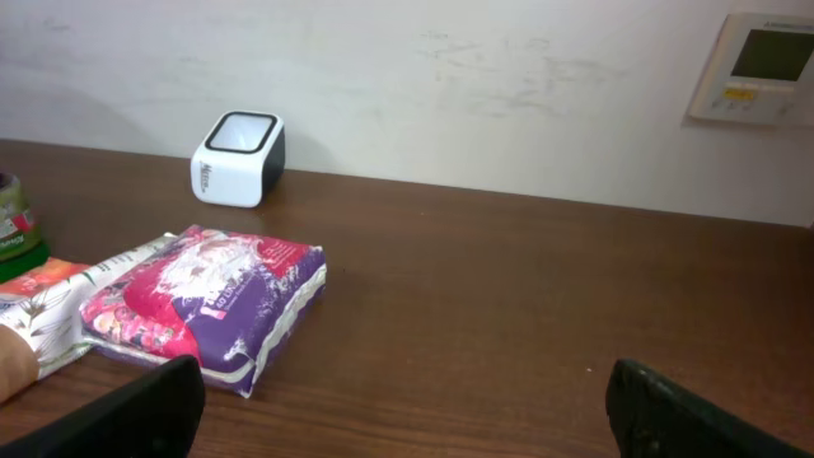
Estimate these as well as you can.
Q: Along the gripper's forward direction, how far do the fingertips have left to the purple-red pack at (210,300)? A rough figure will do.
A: Projected onto the approach axis, the distance from the fingertips to the purple-red pack at (210,300) comes to 0.16 metres.
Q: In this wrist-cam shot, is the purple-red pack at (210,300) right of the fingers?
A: No.
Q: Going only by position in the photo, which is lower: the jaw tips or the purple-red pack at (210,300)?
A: The jaw tips are lower in the photo.
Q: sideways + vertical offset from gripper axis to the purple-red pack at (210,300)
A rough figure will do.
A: The in-plane displacement from the gripper axis to the purple-red pack at (210,300) amounts to 0.13 metres to the left and 0.09 metres down.
